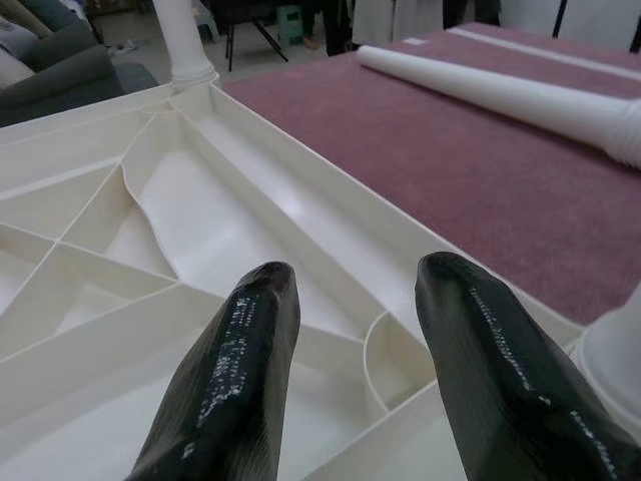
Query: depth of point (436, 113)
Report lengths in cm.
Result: 41.8 centimetres
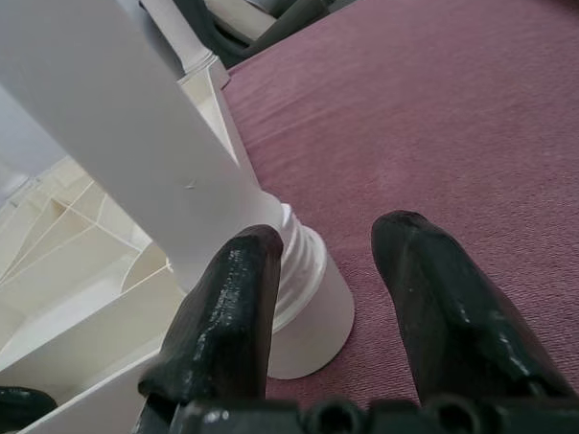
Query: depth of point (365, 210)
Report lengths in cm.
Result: 21.8 centimetres
